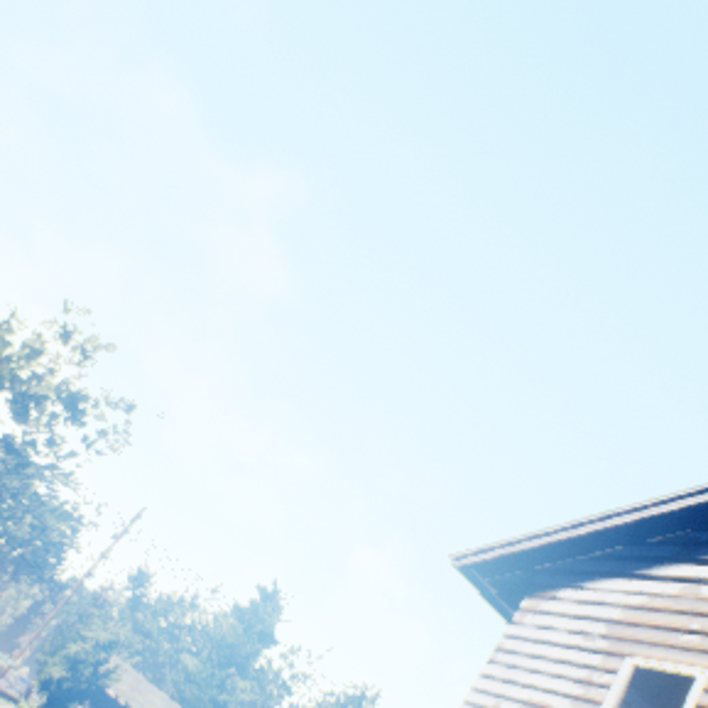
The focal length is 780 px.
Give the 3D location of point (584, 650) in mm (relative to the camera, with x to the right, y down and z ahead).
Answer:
(2912, 3851, 9815)

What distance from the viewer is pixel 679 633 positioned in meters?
9.15

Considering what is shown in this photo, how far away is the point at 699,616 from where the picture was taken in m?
9.18

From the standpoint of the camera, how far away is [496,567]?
1206 centimetres

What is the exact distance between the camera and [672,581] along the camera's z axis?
987 centimetres

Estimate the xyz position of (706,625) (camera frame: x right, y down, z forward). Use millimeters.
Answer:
(4012, 3196, 9007)

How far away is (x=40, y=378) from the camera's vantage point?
52295mm

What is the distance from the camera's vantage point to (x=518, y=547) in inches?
454

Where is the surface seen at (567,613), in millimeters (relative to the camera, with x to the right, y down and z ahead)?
(2870, 3614, 10540)

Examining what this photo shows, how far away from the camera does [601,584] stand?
34.8 feet

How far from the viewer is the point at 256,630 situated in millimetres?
63727

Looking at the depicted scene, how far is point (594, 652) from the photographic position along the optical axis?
968 cm
